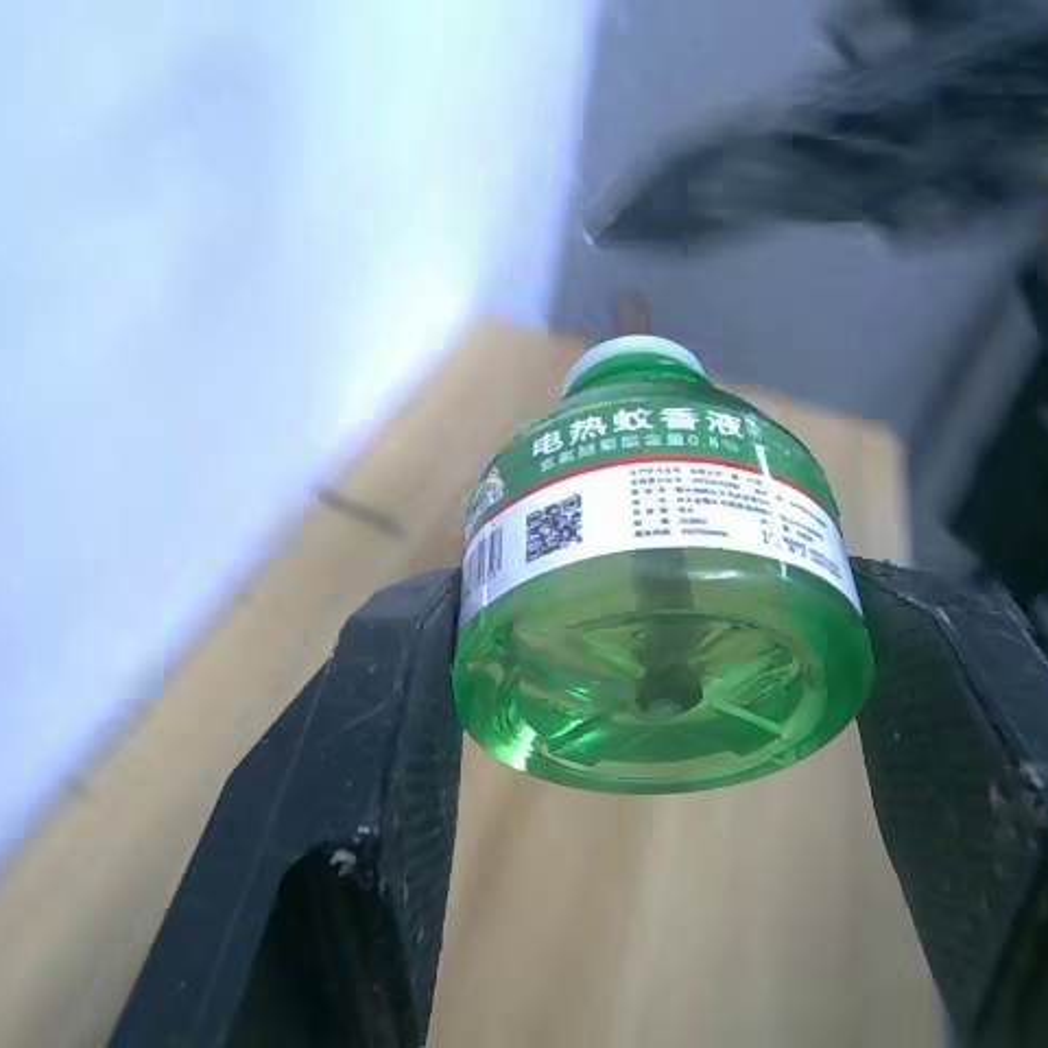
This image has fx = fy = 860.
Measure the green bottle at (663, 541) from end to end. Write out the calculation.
Real span: about 5.7 cm
Opposite edges: (663, 339), (663, 791)
Apparent span = 791 - 339 = 452 px
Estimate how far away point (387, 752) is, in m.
0.064
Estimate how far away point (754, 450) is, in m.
0.086
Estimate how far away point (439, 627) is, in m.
0.084
